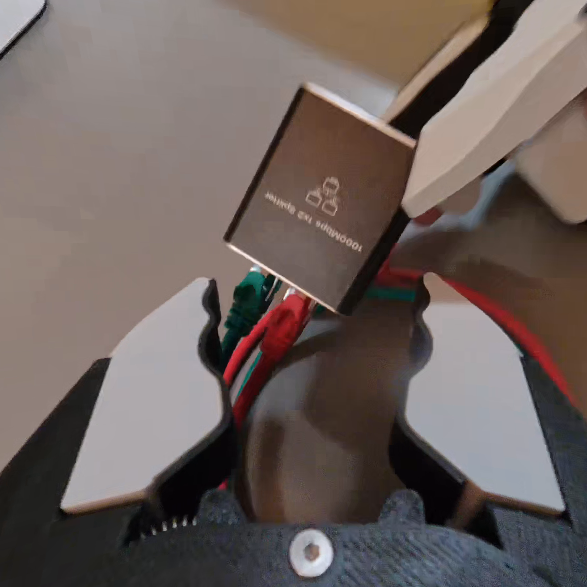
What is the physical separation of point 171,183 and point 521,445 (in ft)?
0.75

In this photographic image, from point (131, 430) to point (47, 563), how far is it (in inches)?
0.92

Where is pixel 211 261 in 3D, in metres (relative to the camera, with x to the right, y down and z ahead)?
(-0.045, -0.017, 0.210)

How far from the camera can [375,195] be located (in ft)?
0.35

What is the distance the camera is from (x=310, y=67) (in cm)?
25.3

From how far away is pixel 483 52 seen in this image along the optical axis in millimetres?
132

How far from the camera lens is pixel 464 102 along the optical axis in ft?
0.31

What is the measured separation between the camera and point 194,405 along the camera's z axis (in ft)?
0.26

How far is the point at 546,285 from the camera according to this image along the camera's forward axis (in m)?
0.18

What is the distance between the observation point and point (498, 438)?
0.07 metres

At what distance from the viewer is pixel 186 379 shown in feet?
0.28

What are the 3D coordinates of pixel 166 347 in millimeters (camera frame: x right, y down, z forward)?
(-32, 14, 95)

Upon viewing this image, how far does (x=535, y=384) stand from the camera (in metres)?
0.08

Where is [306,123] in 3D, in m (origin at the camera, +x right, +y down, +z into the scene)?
(0.005, -0.051, 0.111)
